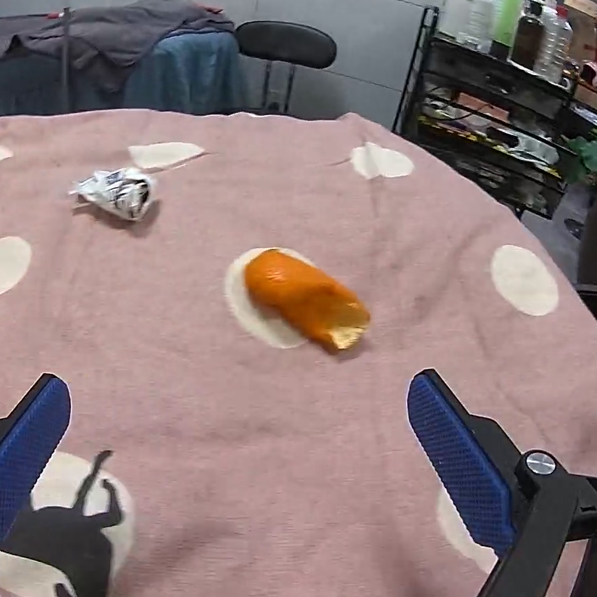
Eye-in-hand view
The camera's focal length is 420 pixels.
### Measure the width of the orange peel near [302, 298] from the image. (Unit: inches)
1.5 in

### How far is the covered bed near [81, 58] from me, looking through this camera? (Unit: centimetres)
77.9 cm

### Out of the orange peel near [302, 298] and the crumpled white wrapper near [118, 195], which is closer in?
the orange peel

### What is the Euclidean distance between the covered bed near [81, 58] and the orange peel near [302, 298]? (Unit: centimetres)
78.6 cm

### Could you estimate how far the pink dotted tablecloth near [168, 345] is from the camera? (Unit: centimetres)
21.8 cm

